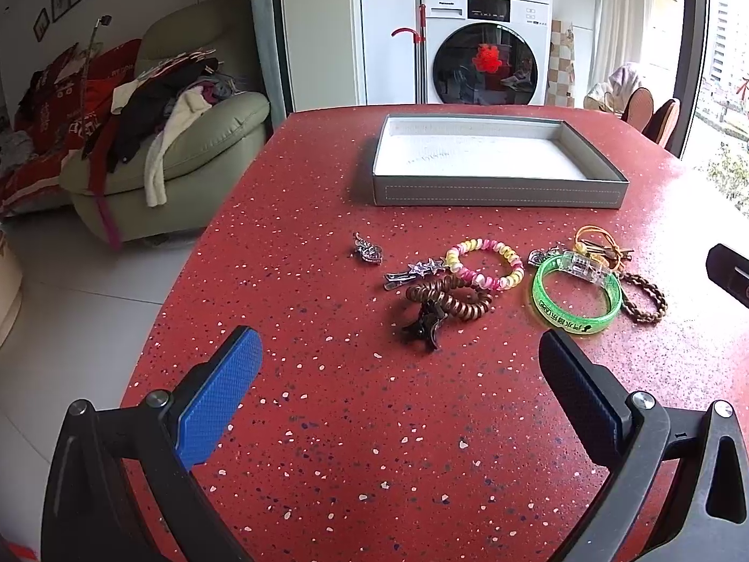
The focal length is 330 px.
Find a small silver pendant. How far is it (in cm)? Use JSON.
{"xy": [367, 249], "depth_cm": 28.0}
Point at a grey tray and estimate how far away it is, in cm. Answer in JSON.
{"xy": [497, 194], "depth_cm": 32.4}
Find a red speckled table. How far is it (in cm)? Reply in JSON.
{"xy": [342, 430], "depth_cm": 16.2}
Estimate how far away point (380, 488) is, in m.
0.13
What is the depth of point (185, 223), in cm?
105.7
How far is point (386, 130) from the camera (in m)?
0.45
